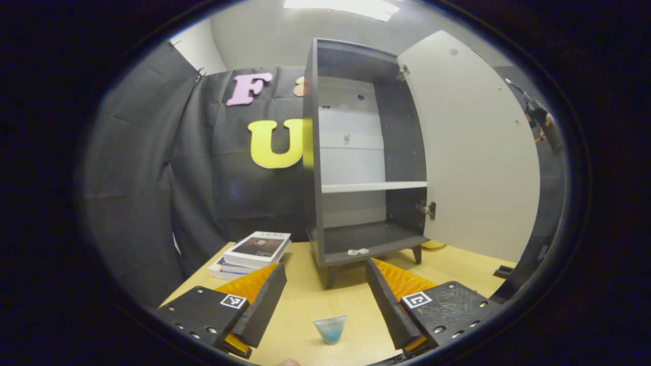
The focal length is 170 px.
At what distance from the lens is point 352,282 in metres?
0.439

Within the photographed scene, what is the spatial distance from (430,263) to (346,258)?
379 mm

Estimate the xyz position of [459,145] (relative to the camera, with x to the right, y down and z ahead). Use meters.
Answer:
(0.356, -0.121, 0.304)

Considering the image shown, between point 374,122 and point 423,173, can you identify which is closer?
point 423,173

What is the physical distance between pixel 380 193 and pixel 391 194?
0.055 metres

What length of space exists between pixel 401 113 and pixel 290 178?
0.649 meters

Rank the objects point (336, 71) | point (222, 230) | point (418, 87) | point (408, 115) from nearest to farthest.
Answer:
point (418, 87), point (408, 115), point (336, 71), point (222, 230)

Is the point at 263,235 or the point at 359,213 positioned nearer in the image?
the point at 263,235

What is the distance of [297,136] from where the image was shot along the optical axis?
0.859m

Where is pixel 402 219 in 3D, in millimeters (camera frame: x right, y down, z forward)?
(316, 156, 595)

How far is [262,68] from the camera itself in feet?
2.892

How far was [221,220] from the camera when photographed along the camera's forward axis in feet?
2.481

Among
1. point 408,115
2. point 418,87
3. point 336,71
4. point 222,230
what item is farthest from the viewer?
point 222,230

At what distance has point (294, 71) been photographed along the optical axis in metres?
0.944

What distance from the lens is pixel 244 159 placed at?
79.8 cm

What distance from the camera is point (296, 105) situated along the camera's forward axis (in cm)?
89.9

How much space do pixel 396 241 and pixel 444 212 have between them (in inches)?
7.29

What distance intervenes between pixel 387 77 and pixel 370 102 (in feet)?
0.619

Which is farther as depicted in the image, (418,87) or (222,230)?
(222,230)

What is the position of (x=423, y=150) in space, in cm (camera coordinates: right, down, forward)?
(33.6, -13.6, 46.5)

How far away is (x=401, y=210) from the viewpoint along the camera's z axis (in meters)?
0.603

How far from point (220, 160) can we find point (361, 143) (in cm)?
75.1

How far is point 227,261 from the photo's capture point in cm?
40.5
